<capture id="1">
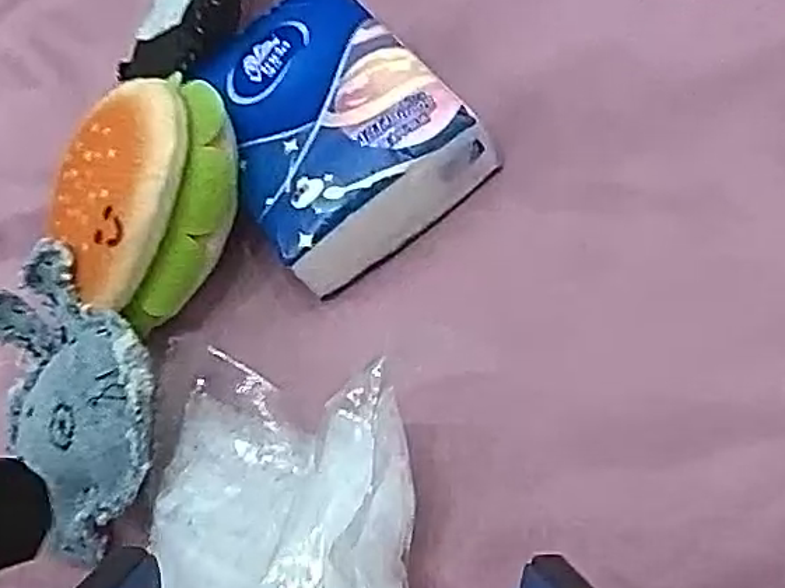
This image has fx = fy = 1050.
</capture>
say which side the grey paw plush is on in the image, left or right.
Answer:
left
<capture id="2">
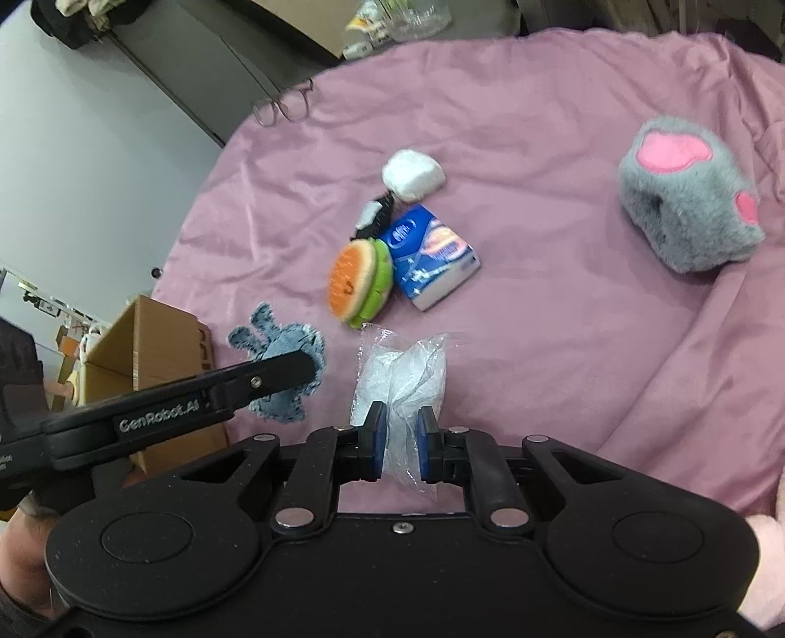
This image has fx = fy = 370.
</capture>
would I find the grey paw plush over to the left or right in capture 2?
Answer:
right
